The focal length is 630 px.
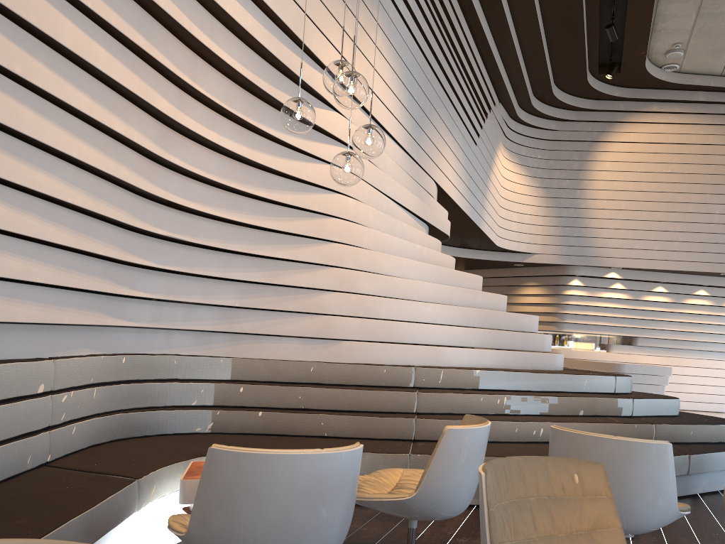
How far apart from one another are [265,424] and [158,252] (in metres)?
1.41

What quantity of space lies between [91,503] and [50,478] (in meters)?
0.47

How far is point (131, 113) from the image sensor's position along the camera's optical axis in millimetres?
3055

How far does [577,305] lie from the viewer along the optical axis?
12.5 meters

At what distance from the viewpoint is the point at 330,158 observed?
4589 mm

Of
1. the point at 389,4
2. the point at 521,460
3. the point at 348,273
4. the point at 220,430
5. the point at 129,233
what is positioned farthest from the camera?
the point at 389,4

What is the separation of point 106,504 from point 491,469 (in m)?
1.66

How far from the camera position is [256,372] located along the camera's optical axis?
4.44 meters

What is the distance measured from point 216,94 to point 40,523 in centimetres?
234

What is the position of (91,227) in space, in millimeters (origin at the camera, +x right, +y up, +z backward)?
(-1321, 214, -3081)

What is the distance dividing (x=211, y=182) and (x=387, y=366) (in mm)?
1928

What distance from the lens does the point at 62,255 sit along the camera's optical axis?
9.63 ft

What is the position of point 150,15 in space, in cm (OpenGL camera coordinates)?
(-97, 117, -300)

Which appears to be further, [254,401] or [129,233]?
[254,401]

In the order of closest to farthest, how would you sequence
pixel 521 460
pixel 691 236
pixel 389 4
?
pixel 521 460 → pixel 389 4 → pixel 691 236

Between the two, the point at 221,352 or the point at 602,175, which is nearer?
the point at 221,352

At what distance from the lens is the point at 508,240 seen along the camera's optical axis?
38.8 feet

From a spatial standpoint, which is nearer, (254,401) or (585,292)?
(254,401)

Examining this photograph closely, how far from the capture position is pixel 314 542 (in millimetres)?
1971

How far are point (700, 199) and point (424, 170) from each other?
24.8ft

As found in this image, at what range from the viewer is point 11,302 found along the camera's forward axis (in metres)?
2.63

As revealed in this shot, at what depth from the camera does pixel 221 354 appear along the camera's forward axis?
436 centimetres

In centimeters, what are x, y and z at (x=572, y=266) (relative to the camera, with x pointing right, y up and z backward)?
(403, 9, -1214)
